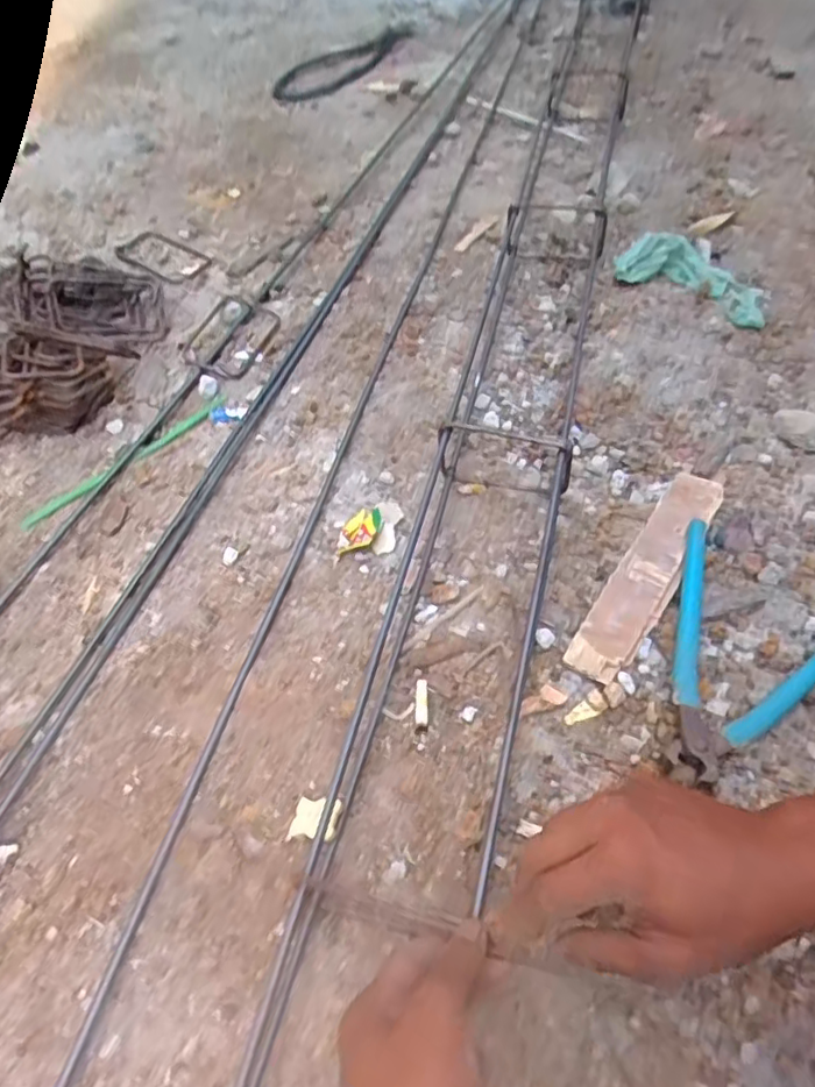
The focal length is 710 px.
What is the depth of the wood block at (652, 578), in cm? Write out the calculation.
Edge pixels: (705, 479), (587, 678)
Physical span ≈ 19.3 cm
Apparent span = sqrt((705 - 587)^2 + (678 - 479)^2) = 231 px
Depth = focal length * physical span / apparent span = 710 * 19.3 / 231 = 59.3 cm
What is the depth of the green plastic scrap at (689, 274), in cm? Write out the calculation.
Edge pixels: (614, 259), (764, 314)
Physical span ≈ 18.9 cm
Apparent span = sqrt((764 - 614)^2 + (314 - 259)^2) = 160 px
Depth = focal length * physical span / apparent span = 710 * 18.9 / 160 = 83.9 cm
